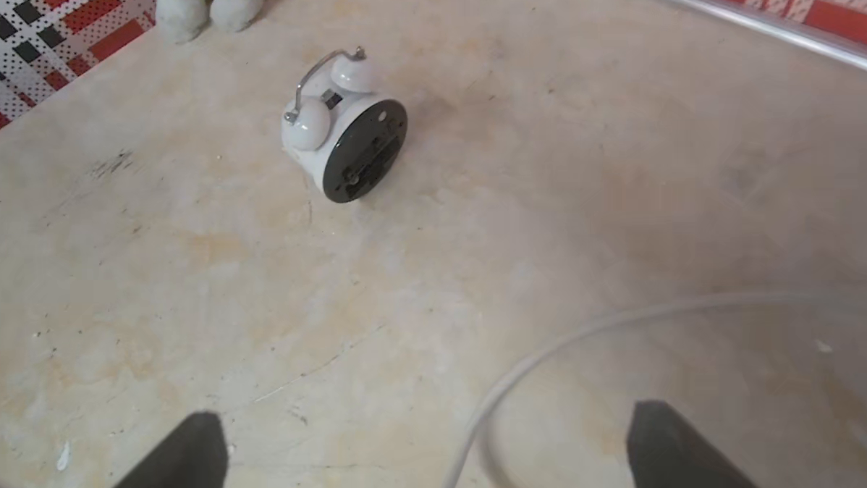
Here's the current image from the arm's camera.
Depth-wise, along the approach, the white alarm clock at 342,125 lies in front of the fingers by 23.1 centimetres.
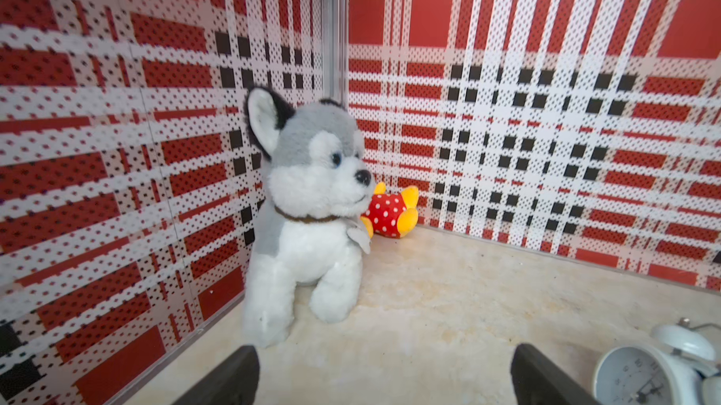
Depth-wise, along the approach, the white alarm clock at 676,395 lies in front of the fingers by 4.1 centimetres.
